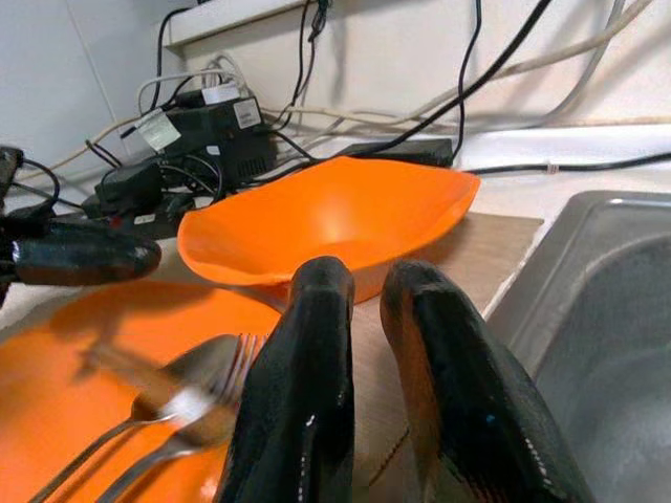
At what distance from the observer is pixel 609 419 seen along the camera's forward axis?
28.1 centimetres

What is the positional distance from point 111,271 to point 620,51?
411mm

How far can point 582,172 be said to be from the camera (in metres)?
0.37

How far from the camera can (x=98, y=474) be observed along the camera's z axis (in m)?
0.17

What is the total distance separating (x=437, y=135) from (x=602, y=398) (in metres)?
0.29

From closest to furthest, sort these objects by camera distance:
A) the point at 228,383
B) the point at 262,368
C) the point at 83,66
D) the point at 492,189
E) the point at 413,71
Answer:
the point at 262,368 → the point at 228,383 → the point at 492,189 → the point at 413,71 → the point at 83,66

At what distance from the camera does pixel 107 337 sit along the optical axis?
264mm

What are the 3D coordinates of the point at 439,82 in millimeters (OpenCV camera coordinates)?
(111, -175, 443)

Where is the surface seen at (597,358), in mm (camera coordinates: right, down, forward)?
(161, 68, 256)

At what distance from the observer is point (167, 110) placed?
58.9cm

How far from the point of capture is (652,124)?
35.2 cm

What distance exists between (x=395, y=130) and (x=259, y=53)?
0.25m

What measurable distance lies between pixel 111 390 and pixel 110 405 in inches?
0.44

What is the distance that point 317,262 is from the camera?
0.316ft

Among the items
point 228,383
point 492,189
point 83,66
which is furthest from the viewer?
point 83,66

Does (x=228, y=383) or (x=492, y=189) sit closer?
(x=228, y=383)

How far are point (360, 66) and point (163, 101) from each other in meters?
0.38

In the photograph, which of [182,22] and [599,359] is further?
[182,22]

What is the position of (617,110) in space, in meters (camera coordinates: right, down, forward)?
(0.245, -0.119, 0.363)

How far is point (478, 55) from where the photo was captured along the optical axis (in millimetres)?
407

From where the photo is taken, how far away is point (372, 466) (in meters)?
0.16

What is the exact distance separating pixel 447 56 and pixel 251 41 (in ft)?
1.02

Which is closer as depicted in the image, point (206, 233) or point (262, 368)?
point (262, 368)
